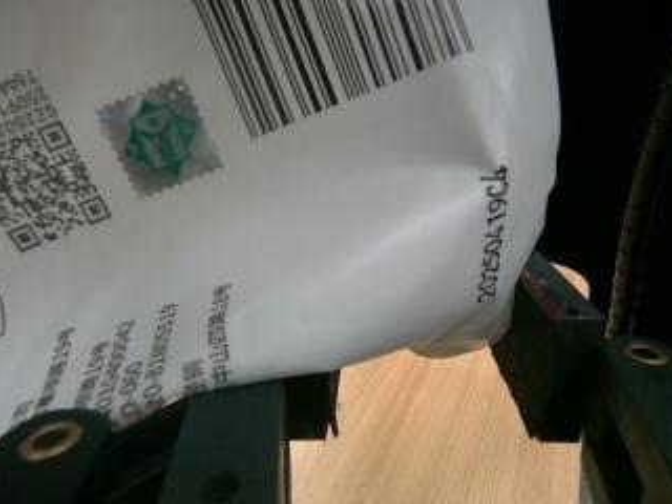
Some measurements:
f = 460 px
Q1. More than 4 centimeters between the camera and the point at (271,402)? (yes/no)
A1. yes

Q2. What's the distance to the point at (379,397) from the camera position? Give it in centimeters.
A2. ~25.3 centimeters

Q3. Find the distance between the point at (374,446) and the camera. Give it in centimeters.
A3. ~22.7 centimeters

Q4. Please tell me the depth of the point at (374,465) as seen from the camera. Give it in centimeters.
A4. ~21.8 centimeters

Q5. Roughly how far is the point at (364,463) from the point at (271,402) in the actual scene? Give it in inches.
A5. ~7.0 inches

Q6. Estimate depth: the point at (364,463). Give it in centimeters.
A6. ~21.9 centimeters

